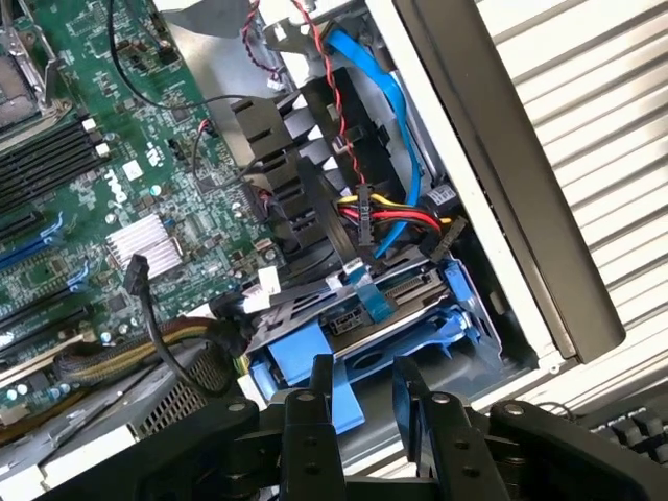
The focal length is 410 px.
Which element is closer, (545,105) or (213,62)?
(213,62)

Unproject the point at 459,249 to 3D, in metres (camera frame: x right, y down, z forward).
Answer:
(0.063, -0.003, 0.206)

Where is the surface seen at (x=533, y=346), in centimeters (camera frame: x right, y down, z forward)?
(9.4, 4.3, 19.1)

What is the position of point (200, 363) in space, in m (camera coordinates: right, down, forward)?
(-0.096, 0.079, 0.297)

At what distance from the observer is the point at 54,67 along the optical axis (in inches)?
12.46

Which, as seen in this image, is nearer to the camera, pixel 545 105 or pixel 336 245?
pixel 336 245

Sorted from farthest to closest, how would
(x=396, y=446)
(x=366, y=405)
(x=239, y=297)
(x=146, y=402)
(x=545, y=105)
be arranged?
(x=545, y=105), (x=239, y=297), (x=366, y=405), (x=146, y=402), (x=396, y=446)

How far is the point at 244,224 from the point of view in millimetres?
333

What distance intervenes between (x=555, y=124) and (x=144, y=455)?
394 mm

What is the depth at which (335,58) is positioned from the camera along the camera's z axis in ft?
0.80

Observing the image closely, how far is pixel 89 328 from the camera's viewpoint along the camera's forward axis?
0.33 meters

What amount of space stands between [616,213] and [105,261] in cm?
44.1

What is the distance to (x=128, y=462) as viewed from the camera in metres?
0.08

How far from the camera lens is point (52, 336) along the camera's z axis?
32.3cm

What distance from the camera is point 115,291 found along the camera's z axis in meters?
0.33

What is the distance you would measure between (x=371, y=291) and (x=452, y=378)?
0.11m

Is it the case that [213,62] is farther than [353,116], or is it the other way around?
[213,62]

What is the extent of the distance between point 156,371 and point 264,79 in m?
0.24

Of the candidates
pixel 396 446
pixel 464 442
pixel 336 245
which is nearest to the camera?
pixel 464 442

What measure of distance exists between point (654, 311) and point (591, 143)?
0.16 meters

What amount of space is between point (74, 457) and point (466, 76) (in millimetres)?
249

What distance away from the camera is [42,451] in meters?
0.20

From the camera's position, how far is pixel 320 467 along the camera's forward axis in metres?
0.08
